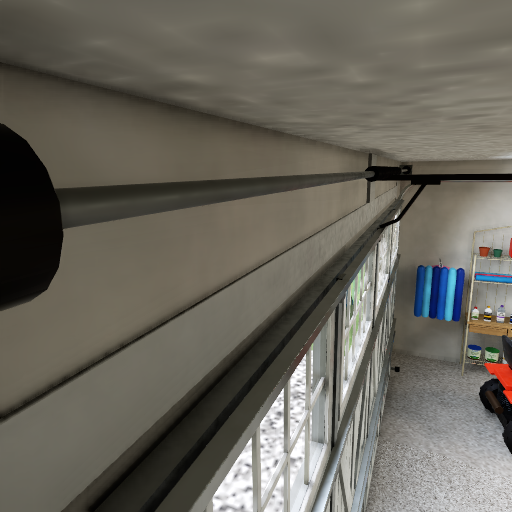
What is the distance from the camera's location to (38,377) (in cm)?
35.9

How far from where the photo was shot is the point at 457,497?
10.679ft

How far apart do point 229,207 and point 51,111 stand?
367mm

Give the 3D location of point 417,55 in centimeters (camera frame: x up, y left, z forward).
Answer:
(16.0, -12.9, 30.7)

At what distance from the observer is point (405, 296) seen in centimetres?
560.0

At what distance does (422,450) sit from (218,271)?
13.277ft

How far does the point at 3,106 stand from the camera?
0.312 meters

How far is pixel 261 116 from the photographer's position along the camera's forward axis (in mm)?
640

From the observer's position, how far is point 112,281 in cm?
43.8

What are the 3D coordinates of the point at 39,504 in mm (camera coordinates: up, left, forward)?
(-234, 204, 361)

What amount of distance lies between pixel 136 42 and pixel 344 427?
1624 millimetres

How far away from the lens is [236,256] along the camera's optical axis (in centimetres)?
72.9

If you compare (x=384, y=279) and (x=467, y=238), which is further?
(x=467, y=238)

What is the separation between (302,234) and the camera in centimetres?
112.3

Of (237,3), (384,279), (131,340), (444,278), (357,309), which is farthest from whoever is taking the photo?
(444,278)

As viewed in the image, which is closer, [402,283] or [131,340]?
[131,340]

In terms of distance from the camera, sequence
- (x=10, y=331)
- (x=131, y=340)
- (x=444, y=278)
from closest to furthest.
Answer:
(x=10, y=331)
(x=131, y=340)
(x=444, y=278)

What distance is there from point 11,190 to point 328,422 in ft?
4.500

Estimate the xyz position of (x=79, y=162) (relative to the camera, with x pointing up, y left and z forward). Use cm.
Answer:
(9.4, 17.7, 38.4)

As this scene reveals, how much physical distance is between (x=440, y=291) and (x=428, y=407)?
4.727 ft

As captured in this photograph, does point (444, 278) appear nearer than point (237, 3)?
No

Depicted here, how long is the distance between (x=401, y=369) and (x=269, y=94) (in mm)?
5570

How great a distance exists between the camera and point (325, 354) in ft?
4.230
